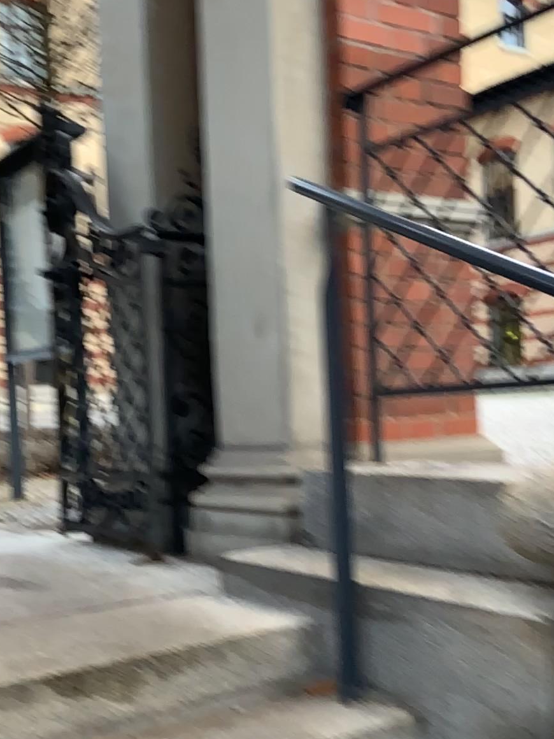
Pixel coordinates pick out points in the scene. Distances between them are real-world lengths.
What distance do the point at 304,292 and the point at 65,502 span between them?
1.45 metres

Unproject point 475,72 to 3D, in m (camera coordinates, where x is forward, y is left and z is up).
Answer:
(2.90, -0.56, 0.83)

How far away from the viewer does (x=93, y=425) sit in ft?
12.4

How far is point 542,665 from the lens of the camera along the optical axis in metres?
1.83

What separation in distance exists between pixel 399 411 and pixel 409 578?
0.98 meters

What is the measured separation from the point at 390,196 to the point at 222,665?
152 centimetres

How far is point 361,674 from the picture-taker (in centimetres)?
218

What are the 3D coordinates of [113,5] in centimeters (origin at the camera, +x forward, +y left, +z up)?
(377, 60, 132)

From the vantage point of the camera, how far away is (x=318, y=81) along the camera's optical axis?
10.1 ft

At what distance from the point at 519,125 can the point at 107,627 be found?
147 centimetres

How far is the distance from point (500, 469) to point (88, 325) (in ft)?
6.45

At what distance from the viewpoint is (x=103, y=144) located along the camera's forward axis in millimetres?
3813

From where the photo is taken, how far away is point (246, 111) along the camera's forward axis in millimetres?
3101

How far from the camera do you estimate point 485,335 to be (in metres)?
2.49

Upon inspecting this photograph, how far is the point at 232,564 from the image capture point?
8.71 ft

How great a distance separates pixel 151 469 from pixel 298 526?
0.94m

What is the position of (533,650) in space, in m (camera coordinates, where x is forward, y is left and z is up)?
(1.83, -0.47, -0.51)

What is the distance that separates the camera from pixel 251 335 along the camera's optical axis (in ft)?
10.1
